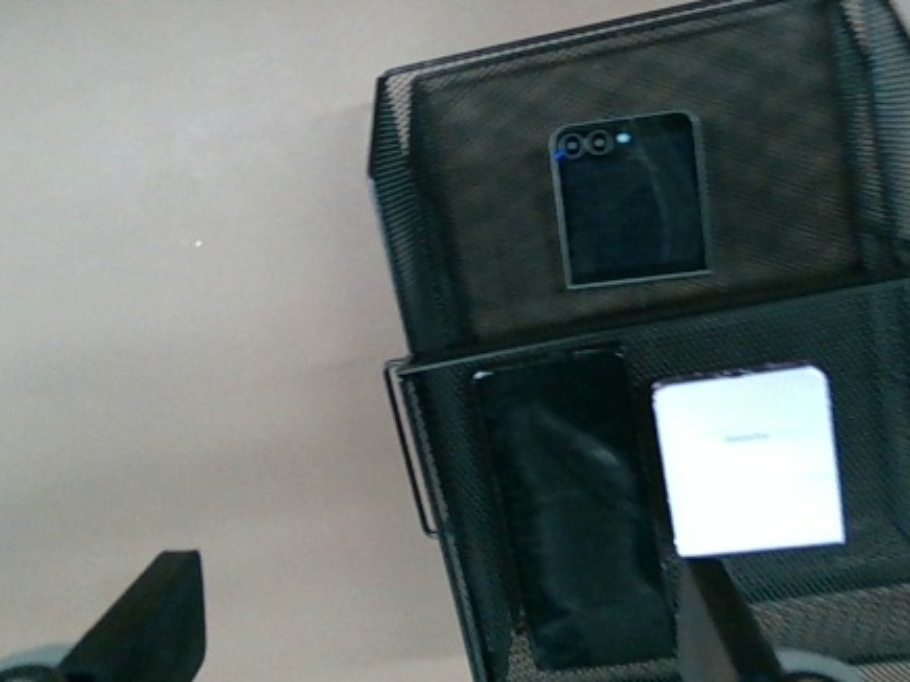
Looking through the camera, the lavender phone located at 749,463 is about 35.9 cm away.
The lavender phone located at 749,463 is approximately 7.7 cm in width.
